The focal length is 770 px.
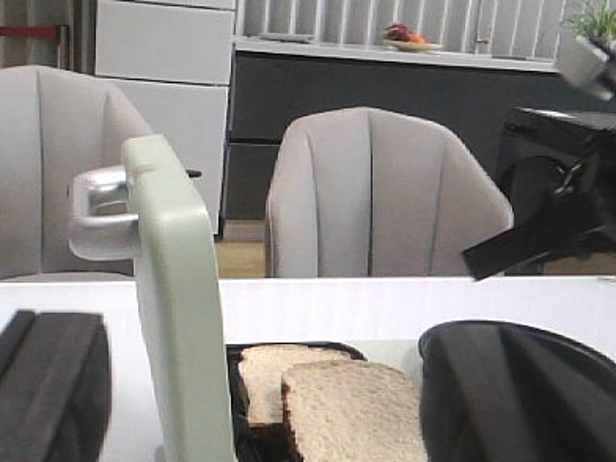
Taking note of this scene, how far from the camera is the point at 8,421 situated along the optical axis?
0.086 m

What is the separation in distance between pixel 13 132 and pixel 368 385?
1.340 meters

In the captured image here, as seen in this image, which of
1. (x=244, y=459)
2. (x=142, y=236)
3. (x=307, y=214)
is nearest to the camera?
(x=142, y=236)

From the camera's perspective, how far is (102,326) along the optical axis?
0.111 m

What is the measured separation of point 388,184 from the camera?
1528 mm

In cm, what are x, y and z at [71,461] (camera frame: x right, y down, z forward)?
(-2.8, 2.7, 9.3)

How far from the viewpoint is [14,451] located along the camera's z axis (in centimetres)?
8.2

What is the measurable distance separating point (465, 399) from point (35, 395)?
5.2 cm

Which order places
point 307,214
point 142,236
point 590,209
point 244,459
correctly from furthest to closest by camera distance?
point 307,214
point 244,459
point 590,209
point 142,236

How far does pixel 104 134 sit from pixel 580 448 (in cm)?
172.9

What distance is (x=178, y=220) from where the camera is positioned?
366 millimetres

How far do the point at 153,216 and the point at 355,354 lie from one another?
0.335 meters

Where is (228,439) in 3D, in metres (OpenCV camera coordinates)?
(-0.040, 0.104, 0.391)

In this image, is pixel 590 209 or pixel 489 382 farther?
pixel 590 209

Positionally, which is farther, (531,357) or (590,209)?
(590,209)

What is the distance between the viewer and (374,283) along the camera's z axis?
102.1cm

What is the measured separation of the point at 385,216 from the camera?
5.019 ft

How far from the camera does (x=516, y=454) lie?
9.0cm

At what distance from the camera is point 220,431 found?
388mm

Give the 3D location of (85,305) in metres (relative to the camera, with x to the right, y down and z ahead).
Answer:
(-0.247, 0.083, 0.853)

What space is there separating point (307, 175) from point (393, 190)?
0.189 meters

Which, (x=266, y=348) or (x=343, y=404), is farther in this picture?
(x=266, y=348)

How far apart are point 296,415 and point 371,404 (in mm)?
54
